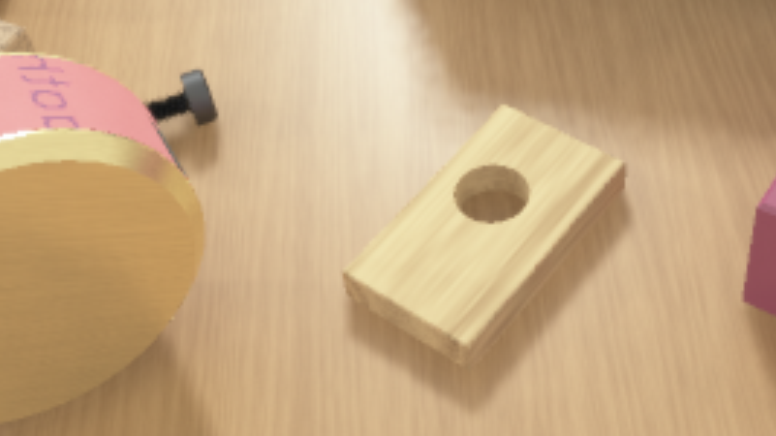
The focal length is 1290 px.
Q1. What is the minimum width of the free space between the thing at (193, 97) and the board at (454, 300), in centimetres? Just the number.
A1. 6.6

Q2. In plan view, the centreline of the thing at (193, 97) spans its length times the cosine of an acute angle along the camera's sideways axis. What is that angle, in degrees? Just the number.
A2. 20

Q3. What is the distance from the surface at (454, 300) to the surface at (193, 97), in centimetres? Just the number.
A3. 9.8

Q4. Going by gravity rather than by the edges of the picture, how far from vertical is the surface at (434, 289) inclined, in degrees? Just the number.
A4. 90

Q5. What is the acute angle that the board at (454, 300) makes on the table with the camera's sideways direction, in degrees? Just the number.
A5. 51

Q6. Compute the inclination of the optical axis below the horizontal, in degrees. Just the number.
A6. 51

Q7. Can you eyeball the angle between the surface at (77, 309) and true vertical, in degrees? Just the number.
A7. 0

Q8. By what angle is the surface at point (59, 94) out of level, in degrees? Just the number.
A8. 36

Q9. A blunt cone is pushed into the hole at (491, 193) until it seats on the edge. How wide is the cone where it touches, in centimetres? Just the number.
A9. 1.9

